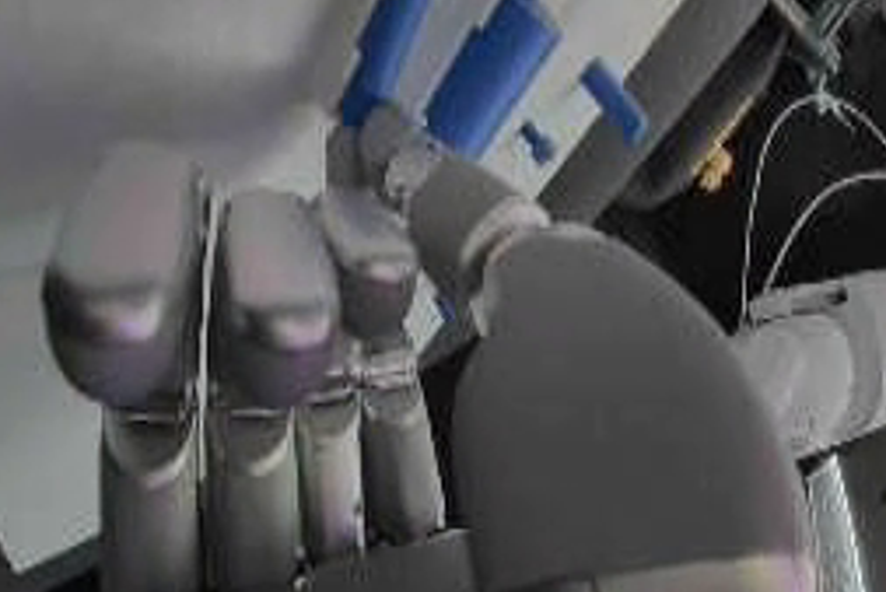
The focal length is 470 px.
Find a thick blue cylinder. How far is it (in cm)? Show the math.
Location: (499, 57)
Opposite edges: (463, 50), (525, 91)
Size in pixels = sqrt((525 - 463)^2 + (91 - 50)^2) = 74 px
Actual size ≈ 2.3 cm
Depth = focal length * actual size / size in pixels = 470 * 2.3 / 74 = 14.6 cm
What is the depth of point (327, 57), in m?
0.13
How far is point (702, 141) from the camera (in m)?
1.32
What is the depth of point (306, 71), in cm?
12.9
